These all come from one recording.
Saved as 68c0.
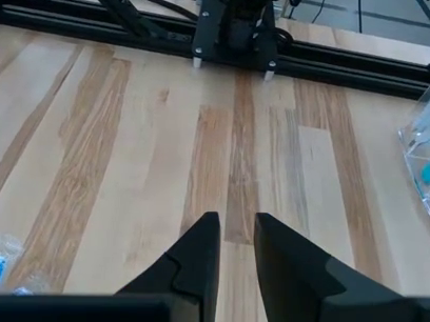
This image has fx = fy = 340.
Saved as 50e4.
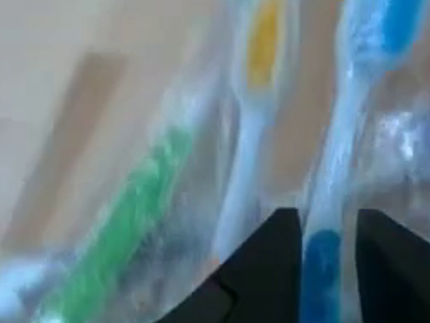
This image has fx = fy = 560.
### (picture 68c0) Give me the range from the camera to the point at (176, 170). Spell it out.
thirty-seven centimetres

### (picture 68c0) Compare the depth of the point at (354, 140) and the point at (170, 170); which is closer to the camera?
the point at (170, 170)

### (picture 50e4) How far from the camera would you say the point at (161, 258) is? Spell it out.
fourteen centimetres

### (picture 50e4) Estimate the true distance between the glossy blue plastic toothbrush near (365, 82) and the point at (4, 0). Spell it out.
twelve centimetres

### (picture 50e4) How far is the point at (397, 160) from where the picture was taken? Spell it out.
thirteen centimetres

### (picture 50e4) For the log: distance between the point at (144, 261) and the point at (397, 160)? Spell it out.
seven centimetres

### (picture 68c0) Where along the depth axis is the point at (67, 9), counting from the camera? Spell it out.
fifty-one centimetres

